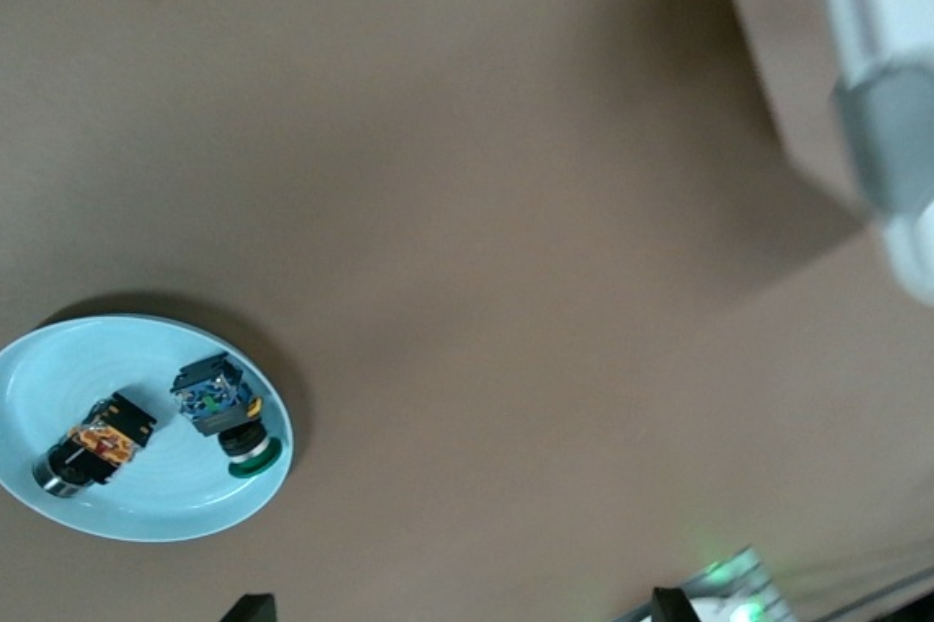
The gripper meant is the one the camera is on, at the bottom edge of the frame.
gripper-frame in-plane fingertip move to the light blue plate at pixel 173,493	23.4 centimetres to the left, 5.9 centimetres down
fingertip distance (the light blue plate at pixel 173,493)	37.7 centimetres
